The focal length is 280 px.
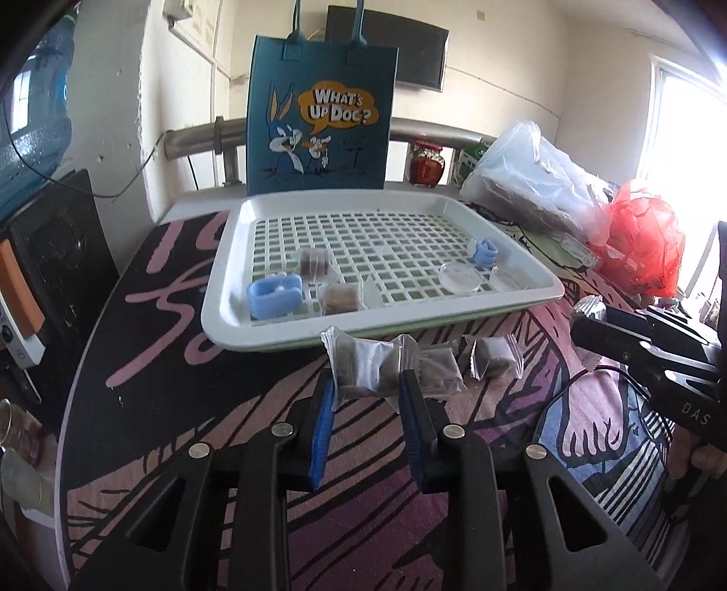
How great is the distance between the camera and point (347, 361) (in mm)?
112

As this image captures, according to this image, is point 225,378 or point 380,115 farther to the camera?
point 380,115

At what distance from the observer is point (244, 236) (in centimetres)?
27.1

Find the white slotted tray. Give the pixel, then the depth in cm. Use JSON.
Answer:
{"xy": [227, 318], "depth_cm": 16.1}

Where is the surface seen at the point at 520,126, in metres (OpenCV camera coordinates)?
(0.278, -0.320, 0.367)

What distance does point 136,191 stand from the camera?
1.011 feet

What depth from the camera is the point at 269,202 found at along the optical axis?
32.3 cm

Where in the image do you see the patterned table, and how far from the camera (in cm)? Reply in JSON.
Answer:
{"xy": [182, 346], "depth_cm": 17.2}

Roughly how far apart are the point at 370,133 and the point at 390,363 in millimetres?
454

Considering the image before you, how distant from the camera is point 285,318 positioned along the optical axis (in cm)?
19.0

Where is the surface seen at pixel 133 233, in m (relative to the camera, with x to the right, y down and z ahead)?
(-0.390, -0.121, 0.340)

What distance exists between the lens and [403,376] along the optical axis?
113 millimetres

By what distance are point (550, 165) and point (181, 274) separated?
1.911 feet

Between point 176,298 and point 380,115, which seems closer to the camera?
point 176,298

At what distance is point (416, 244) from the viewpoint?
302 millimetres

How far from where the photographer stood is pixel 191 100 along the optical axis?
461 millimetres

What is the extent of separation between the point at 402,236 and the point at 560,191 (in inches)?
14.31

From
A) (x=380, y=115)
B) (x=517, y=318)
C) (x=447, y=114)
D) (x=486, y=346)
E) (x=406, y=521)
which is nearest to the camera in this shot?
(x=406, y=521)

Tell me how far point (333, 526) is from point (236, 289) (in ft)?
0.57
